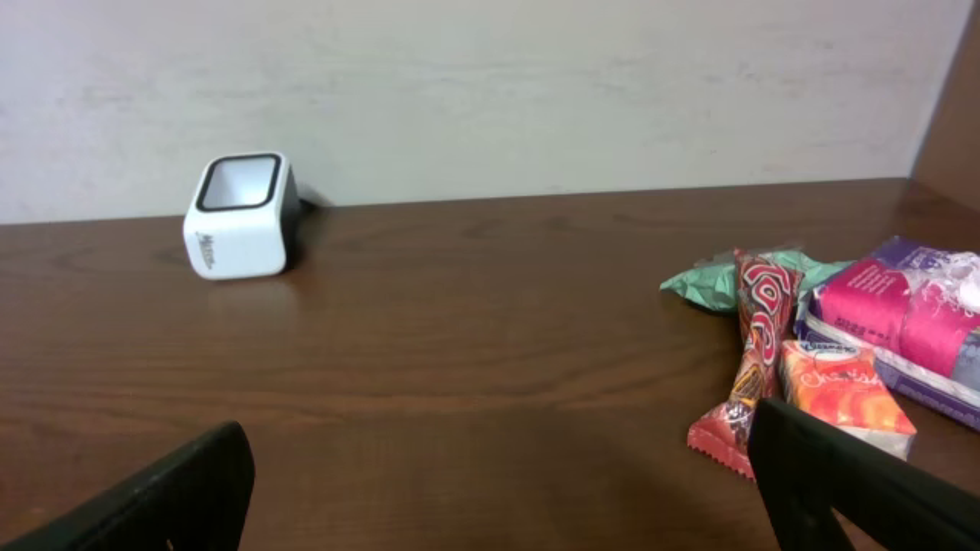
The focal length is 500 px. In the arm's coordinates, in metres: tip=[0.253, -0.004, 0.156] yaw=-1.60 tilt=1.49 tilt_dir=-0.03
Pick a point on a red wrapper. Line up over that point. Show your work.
Red wrapper: pixel (749, 368)
Where the gripper would land: below the picture
Error right in the picture ≈ 0.156 m
Error up in the picture ≈ 0.170 m
Picture right, in the arm's axes = (cos(yaw), sin(yaw)) = (cos(-1.60), sin(-1.60)) = (-0.029, -1.000)
Picture up, in the arm's axes = (-sin(yaw), cos(yaw)) = (1.000, -0.029)
Move = error right × picture right + error up × picture up = 0.156 × (-0.029, -1.000) + 0.170 × (1.000, -0.029) = (0.165, -0.161) m
New position = tip + move = (0.253, -0.004) + (0.165, -0.161) = (0.418, -0.165) m
Length of the move = √(0.165² + (-0.161)²) = 0.231 m
Lined up already (within 0.02 m)? 0.231 ≥ 0.02, so no
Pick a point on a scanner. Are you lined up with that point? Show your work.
Scanner: pixel (239, 216)
Where the gripper would land: below the picture
Error right in the picture ≈ -0.220 m
Error up in the picture ≈ 0.335 m
Picture right, in the arm's axes = (cos(yaw), sin(yaw)) = (cos(-1.60), sin(-1.60)) = (-0.029, -1.000)
Picture up, in the arm's axes = (-sin(yaw), cos(yaw)) = (1.000, -0.029)
Move = error right × picture right + error up × picture up = -0.220 × (-0.029, -1.000) + 0.335 × (1.000, -0.029) = (0.341, 0.210) m
New position = tip + move = (0.253, -0.004) + (0.341, 0.210) = (0.594, 0.206) m
Length of the move = √(0.341² + 0.210²) = 0.400 m
Lined up (within 0.02 m)? 0.400 ≥ 0.02, so no
